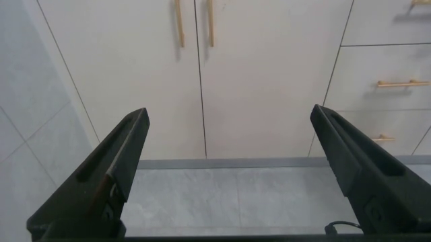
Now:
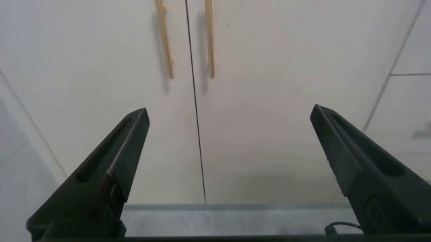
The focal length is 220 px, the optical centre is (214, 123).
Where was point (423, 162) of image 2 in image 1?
[377, 121]
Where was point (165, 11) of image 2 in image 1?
out of view
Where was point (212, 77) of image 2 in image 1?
[212, 46]
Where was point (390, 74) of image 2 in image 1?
[340, 45]
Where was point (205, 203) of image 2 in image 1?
[206, 158]
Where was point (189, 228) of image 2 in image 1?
[193, 182]
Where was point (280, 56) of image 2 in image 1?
[260, 31]
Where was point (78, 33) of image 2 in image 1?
[119, 13]
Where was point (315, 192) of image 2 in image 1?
[294, 148]
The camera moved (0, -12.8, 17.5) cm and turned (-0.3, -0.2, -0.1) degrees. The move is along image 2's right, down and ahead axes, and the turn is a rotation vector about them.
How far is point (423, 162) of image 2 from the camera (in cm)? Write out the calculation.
Same point in image 1: (377, 121)
Lens distortion: too large to triangulate
Depth ≈ 64.2 cm
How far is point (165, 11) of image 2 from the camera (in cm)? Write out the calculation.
Same point in image 1: out of view, so can't triangulate
Depth ≈ 37.7 cm
